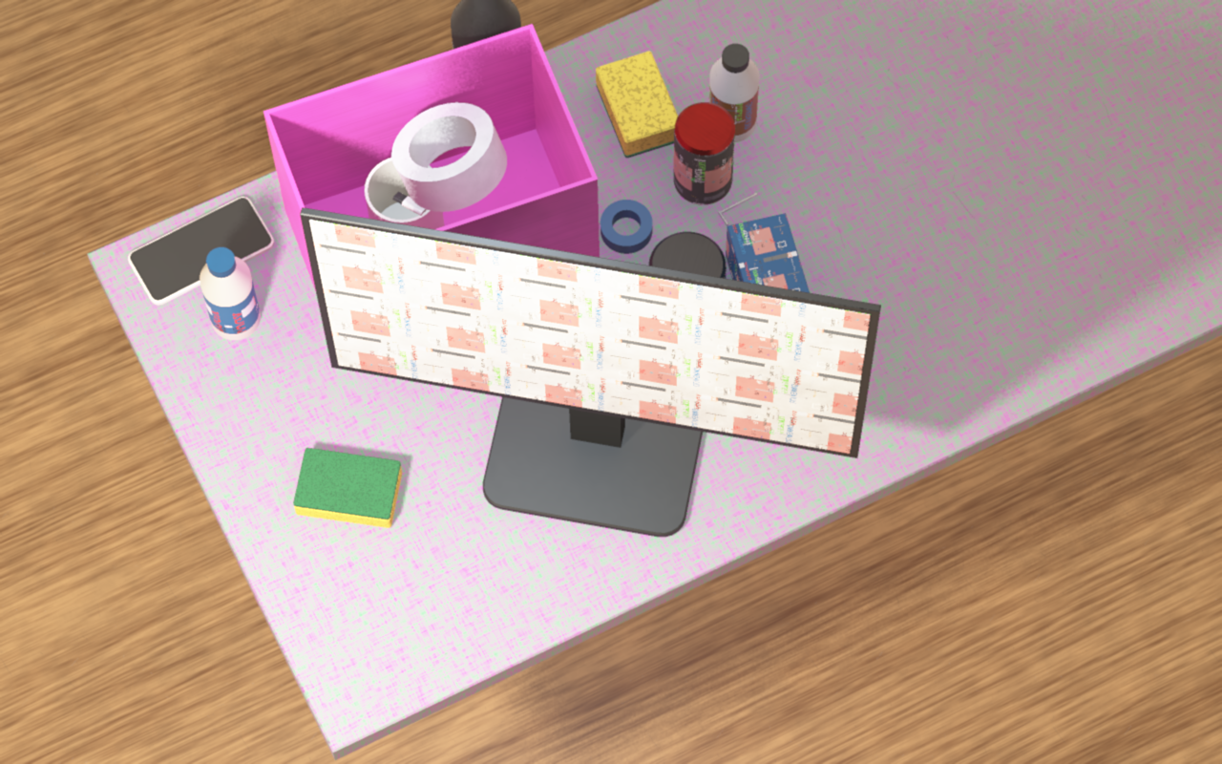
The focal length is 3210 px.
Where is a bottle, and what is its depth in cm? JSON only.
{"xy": [736, 88], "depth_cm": 350.6}
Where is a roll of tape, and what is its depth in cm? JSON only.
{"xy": [440, 138], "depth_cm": 346.2}
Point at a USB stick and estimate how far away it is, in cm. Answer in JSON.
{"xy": [408, 203], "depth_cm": 345.0}
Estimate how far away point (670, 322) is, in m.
3.11
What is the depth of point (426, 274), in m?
3.12
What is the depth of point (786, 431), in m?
3.29
